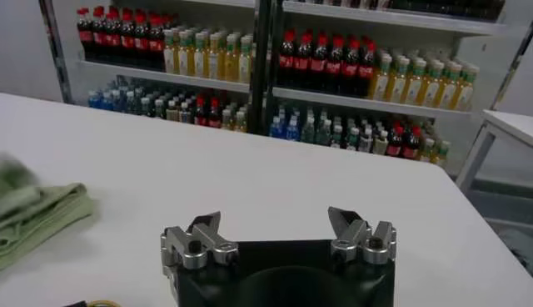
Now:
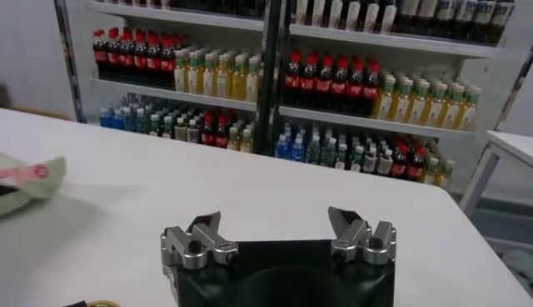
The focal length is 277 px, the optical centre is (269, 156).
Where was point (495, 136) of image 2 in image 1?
[491, 115]
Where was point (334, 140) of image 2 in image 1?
[329, 122]
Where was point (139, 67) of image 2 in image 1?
[127, 47]
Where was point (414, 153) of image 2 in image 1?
[409, 134]
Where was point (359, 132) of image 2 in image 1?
[354, 113]
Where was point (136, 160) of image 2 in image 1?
[122, 142]
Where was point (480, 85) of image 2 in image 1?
[478, 64]
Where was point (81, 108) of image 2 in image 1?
[68, 92]
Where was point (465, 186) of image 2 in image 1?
[460, 167]
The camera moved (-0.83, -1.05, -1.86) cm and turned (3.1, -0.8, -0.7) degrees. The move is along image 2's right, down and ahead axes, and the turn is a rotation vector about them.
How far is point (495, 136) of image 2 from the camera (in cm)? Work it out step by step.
Match in image 1: (491, 115)
Lens distortion: small
Without the rotation = (491, 115) rotated by (-3.1, 0.8, 0.7) degrees = (496, 133)
Disparity in y = 133 - 136 = -3 px, too small to triangulate
Estimated depth ≈ 100.8 cm
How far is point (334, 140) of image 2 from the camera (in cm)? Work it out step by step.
Match in image 1: (329, 122)
Lens distortion: small
Without the rotation = (329, 122) rotated by (-3.1, 0.8, 0.7) degrees = (333, 138)
Disparity in y = 138 - 140 = -2 px, too small to triangulate
Estimated depth ≈ 132.3 cm
